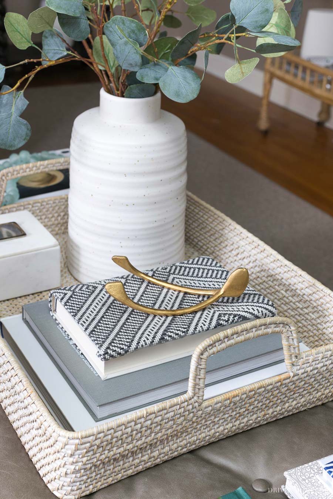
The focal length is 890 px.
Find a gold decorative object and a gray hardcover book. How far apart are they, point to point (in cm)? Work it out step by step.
Gold decorative object: pixel (215, 295), depth ≈ 106.5 cm
Gray hardcover book: pixel (142, 378), depth ≈ 99.2 cm
Offset in the image plane ≈ 12.4 cm
Depth offset = 106.5 - 99.2 = 7.3 cm
Total distance = √(offset in the image plane² + depth offset²) = √(12.4² + 7.3²) = 14.4 cm
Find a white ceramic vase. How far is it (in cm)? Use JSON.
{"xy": [125, 186], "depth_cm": 115.8}
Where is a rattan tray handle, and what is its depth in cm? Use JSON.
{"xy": [239, 338], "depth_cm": 95.8}
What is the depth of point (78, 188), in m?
1.195
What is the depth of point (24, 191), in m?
1.550
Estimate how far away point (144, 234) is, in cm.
120.1
